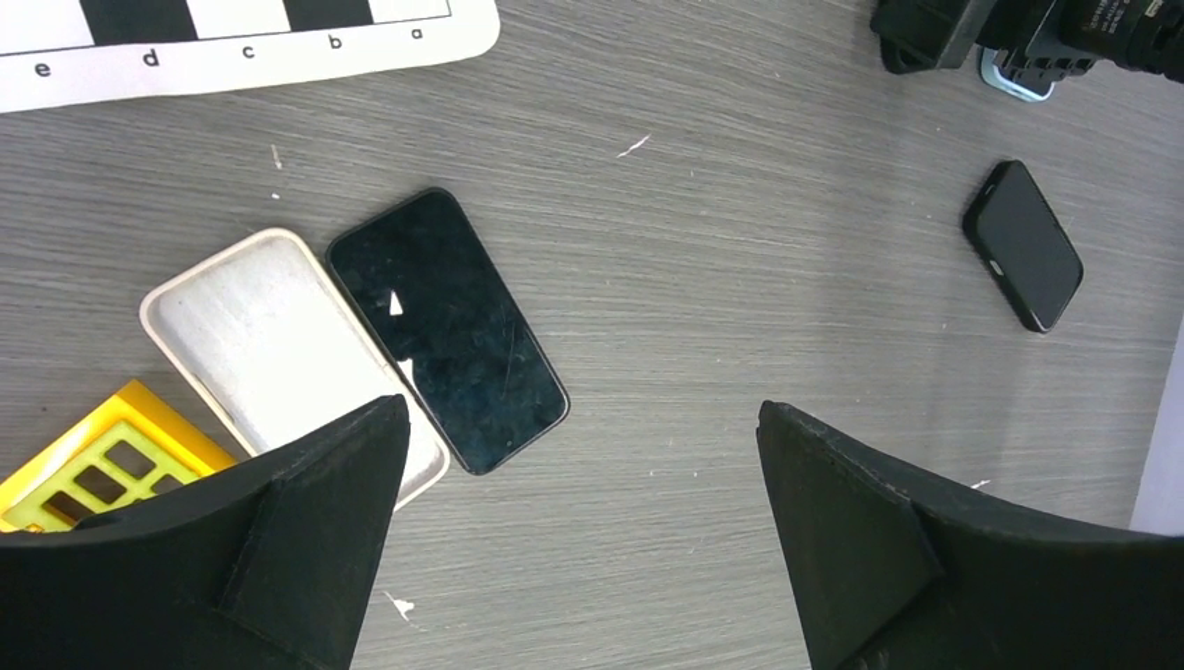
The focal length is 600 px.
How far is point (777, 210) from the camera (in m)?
0.40
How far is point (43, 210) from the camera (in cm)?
24.8
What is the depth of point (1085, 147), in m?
0.52
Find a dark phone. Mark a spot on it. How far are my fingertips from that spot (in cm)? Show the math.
Where the fingertips would meet: pixel (579, 411), depth ≈ 14.9 cm
Dark phone: pixel (412, 271), depth ≈ 30.5 cm
Ahead = object depth − fingertip depth = 30.5 − 14.9 = 15.6 cm
Right of the fingertips ≈ -8.8 cm
Down from the fingertips ≈ -5.1 cm
Distance = √(ahead² + right² + down²) = √(15.6² + (-8.8)² + (-5.1)²) = 18.6 cm
